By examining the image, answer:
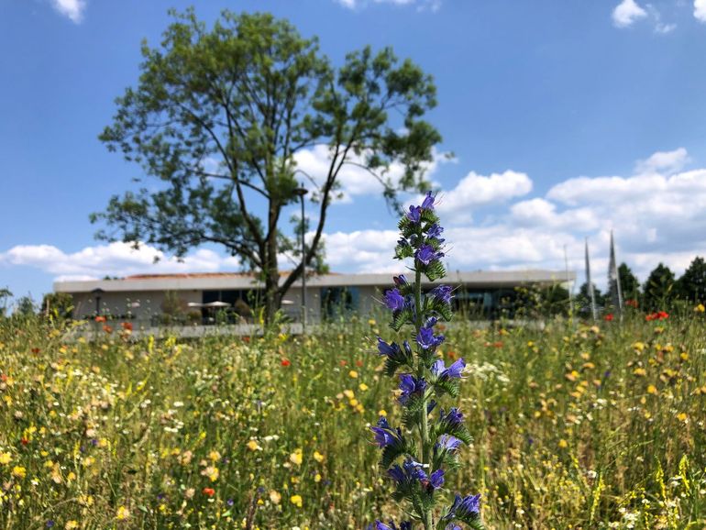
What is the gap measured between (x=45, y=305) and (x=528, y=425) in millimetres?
5807

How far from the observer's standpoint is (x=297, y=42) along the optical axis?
24.1 m

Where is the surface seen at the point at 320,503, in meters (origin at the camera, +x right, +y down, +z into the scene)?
(-0.19, 1.43, 3.30)

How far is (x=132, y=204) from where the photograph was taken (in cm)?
2312

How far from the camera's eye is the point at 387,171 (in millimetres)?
24547

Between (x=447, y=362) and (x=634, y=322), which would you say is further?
(x=634, y=322)

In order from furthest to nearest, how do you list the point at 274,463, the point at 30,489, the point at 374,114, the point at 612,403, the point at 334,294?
the point at 374,114 > the point at 334,294 > the point at 612,403 > the point at 274,463 > the point at 30,489

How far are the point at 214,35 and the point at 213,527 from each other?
24.1 meters

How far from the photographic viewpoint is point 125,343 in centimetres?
579

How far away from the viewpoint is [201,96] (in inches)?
956

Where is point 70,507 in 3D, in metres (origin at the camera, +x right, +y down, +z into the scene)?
(-1.33, 1.14, 2.60)

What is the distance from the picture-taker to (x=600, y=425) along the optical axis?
374 centimetres

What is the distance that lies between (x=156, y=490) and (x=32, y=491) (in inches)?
22.4

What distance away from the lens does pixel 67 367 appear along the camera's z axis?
13.4 ft

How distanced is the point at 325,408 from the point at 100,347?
3343 mm

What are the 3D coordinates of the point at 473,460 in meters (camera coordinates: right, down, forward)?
(0.78, 1.27, 3.60)

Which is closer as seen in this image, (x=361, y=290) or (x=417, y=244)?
(x=417, y=244)

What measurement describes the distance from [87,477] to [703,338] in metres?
5.25

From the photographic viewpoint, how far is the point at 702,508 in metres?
2.48

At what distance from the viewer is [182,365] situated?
4980 millimetres

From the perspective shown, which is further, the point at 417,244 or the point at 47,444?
the point at 47,444

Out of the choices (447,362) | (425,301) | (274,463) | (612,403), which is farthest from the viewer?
(447,362)

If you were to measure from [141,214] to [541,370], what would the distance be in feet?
70.1
